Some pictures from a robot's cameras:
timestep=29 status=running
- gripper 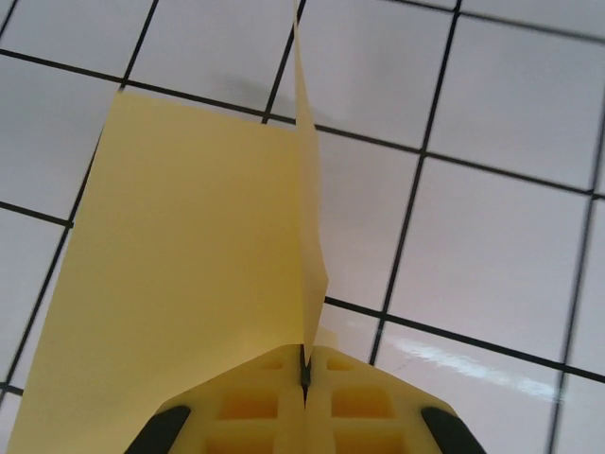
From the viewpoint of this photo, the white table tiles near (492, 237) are 215 mm away.
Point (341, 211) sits 223 mm from the camera.
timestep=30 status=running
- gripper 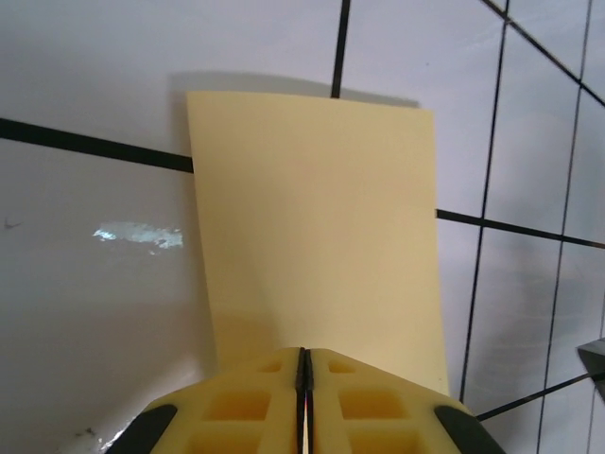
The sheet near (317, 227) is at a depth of 99 mm.
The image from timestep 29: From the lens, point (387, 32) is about 241 mm away.
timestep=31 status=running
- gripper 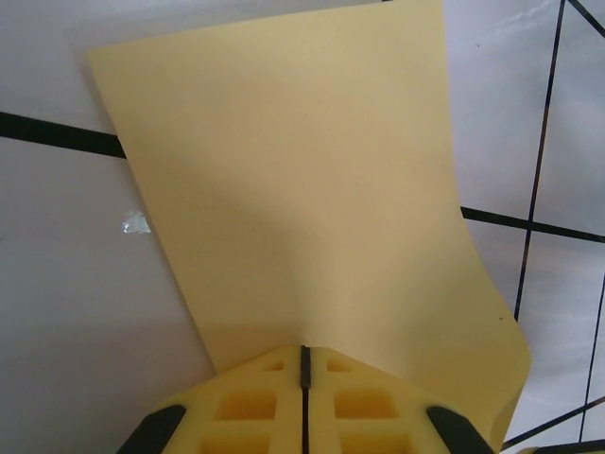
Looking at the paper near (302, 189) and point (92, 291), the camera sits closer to point (92, 291).
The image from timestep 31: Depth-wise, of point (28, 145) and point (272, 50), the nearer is point (28, 145).
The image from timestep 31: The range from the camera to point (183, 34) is 74 mm.
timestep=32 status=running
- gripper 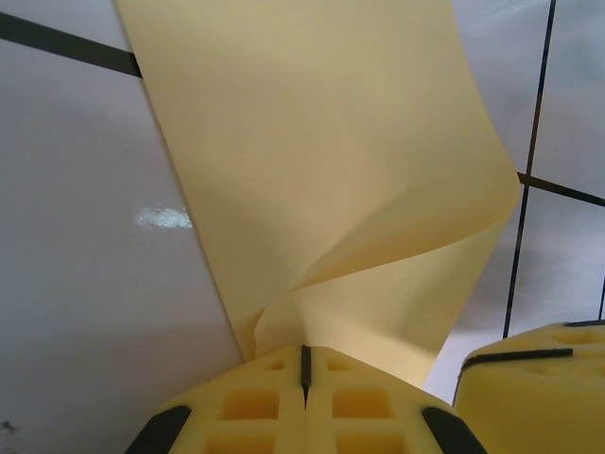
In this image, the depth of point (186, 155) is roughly 75 mm.
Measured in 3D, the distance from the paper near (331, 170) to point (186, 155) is 36 mm.
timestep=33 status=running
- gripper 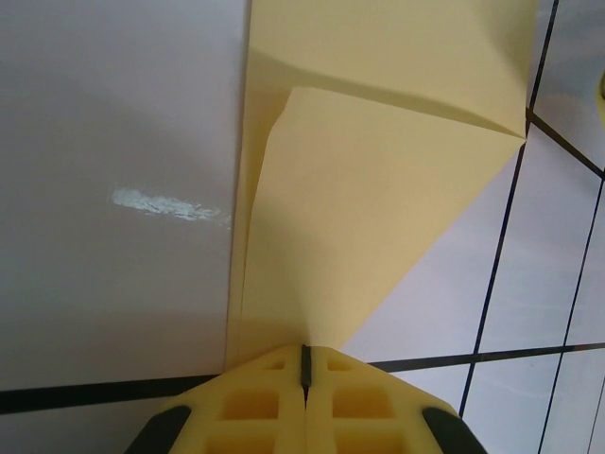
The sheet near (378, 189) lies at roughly 103 mm from the camera.
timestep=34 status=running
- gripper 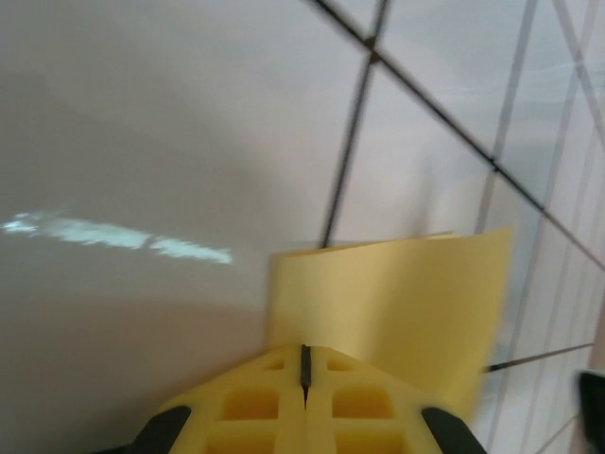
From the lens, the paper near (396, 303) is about 122 mm away.
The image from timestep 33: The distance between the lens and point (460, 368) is 145 mm.
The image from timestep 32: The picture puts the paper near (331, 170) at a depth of 95 mm.
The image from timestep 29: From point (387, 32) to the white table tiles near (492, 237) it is 146 mm.
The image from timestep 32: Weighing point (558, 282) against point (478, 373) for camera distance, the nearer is point (478, 373).
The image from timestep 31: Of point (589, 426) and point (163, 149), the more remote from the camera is point (589, 426).
